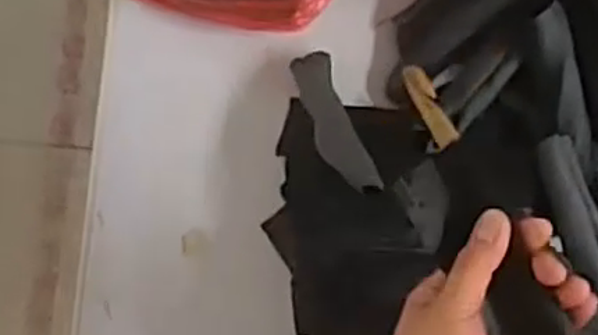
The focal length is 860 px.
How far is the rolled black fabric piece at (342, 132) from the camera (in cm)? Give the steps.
Edges: (304, 55), (363, 193)
Actual size ≈ 11.0 cm
Size in the image = √((363 − 304)² + (193 − 55)²) = 150 px
Distance from the camera = focal length × actual size ÷ size in the image = 860 × 11.0 ÷ 150 = 63.1 cm
